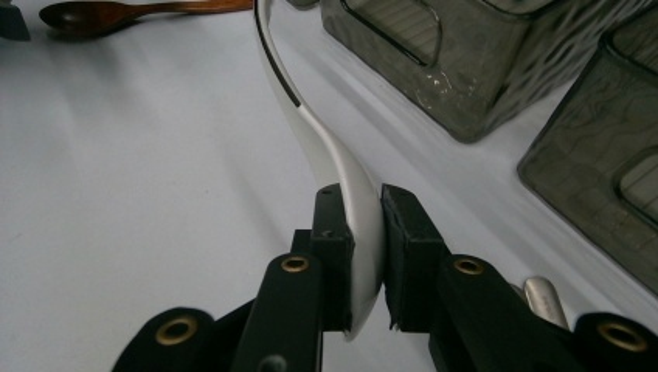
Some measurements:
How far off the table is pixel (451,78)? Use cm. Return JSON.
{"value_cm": 3.4}
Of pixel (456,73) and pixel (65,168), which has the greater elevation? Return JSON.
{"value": "pixel (456,73)"}
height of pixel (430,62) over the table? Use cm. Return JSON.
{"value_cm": 3.5}
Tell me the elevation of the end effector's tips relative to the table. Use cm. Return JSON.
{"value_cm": 5.5}
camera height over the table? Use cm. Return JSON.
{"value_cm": 15.5}
